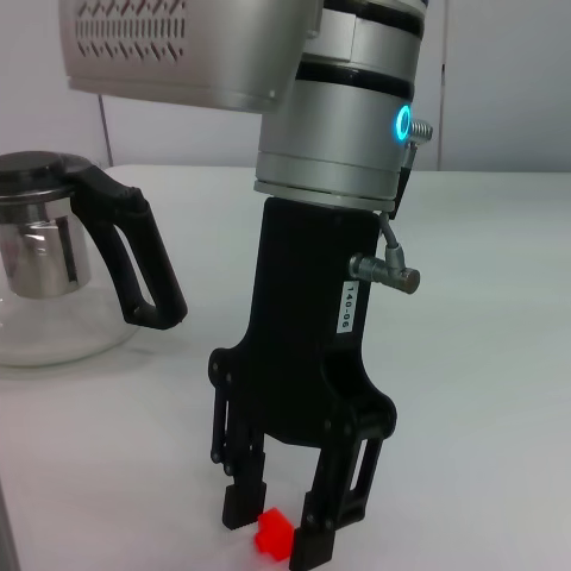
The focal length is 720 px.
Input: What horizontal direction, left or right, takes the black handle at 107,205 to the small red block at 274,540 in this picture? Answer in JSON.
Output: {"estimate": "right"}
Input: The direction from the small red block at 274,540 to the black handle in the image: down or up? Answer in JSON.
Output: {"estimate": "up"}
